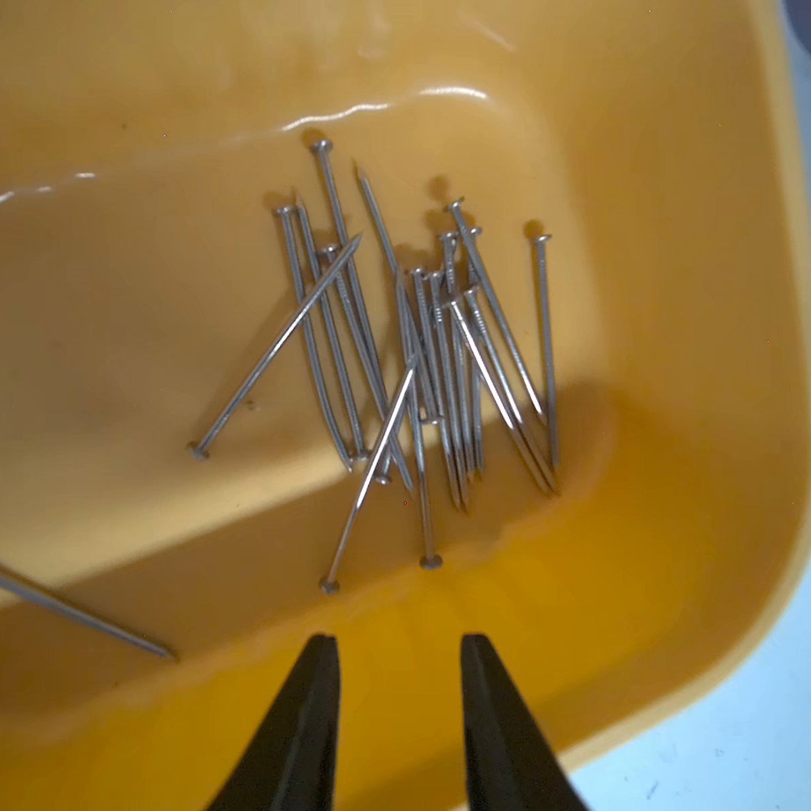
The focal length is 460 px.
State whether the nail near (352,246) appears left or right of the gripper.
To center on the nail near (352,246), the arm must translate left.

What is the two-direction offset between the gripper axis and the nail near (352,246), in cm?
Aligning the claw with the nail near (352,246) in the end effector's frame takes 1.6 centimeters left and 6.5 centimeters up.

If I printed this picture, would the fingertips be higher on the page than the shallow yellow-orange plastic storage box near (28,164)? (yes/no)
No.

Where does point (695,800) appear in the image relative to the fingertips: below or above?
Point (695,800) appears below the fingertips in the image.

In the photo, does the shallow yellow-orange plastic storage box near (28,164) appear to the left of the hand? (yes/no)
Yes

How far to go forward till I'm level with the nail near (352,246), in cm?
For the fingertips to be even with the nail near (352,246), the arm must advance 7.3 centimeters.

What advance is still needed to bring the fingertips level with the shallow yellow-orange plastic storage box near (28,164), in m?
Only counting the approach direction, the shallow yellow-orange plastic storage box near (28,164) is forward of the fingertip plane by 0.061 meters.

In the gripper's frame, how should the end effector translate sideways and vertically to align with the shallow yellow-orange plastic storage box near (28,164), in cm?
In the gripper's frame, pointing the fingers straight at the shallow yellow-orange plastic storage box near (28,164) calls for a shift of 9.2 centimeters left and 8.5 centimeters up.

